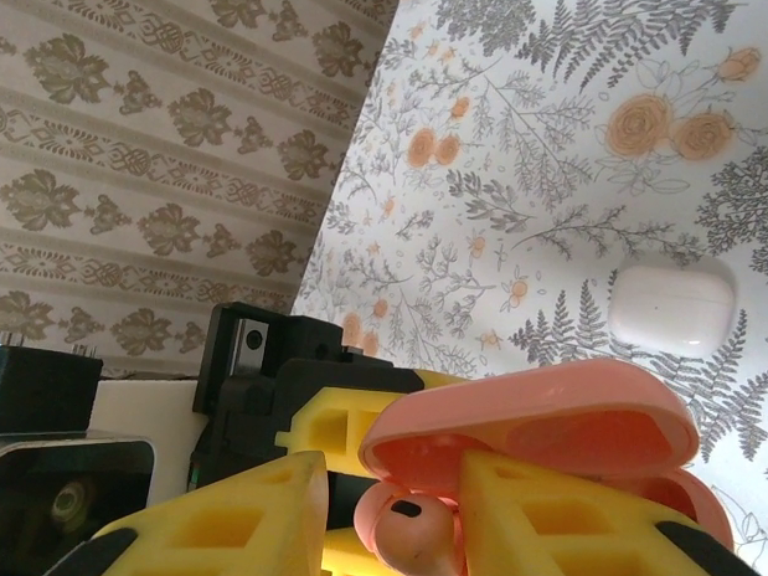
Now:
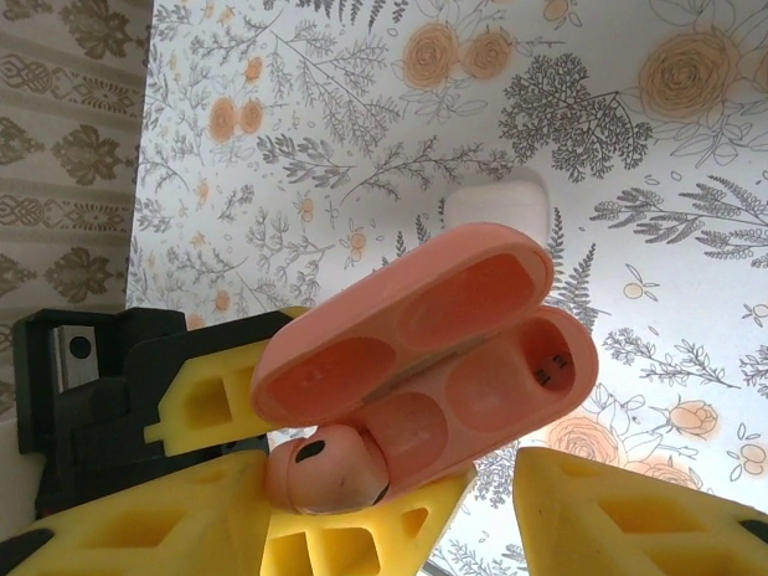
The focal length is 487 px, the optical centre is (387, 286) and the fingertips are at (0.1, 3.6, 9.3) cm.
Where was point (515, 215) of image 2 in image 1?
[692, 309]
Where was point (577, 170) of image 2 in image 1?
out of view
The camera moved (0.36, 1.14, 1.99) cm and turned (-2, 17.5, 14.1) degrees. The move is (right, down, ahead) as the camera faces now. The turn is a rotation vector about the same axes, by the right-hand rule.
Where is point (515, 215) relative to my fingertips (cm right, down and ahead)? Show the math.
Match in image 1: (692, 309)
Lens distortion: small
Corrected for the turn = (692, 309) rotated by (2, -17.5, -14.1) degrees = (510, 241)
Disparity in y = 241 - 215 = 26 px
Pixels from centre = 241 - 286 = -45 px
Depth = (focal length · move down - pixels from centre · move ahead) / disparity = (487 · 1.14 - (-45) · 1.99) / 26 = (555.18 - (-89.55)) / 26 = 644.73 / 26 = 24.8 cm
Right of the camera = (x - centre x) · depth / focal length = (515 - 387) · 24.8 / 487 = 6.5 cm
Down from the camera = (y - centre y) · depth / focal length = (215 - 286) · 24.8 / 487 = -3.6 cm
From the fingertips = (right, down, depth) - fingertips = (6.5, -3.6, 24.8) - (0.1, 3.6, 9.3) = (6.4, -7.2, 15.5) cm
Between the fingers? no
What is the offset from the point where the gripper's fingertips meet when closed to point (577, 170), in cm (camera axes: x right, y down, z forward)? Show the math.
Match in image 1: out of view, so can't triangulate
Estimated depth ≈ 25.6 cm
Right of the camera = (x - centre x) · depth / focal length = (577 - 387) · 25.6 / 487 = 10.0 cm
Down from the camera = (y - centre y) · depth / focal length = (170 - 286) · 25.6 / 487 = -6.1 cm
From the fingertips = (right, down, depth) - fingertips = (10.0, -6.1, 25.6) - (0.1, 3.6, 9.3) = (9.9, -9.7, 16.3) cm
Between the fingers? no
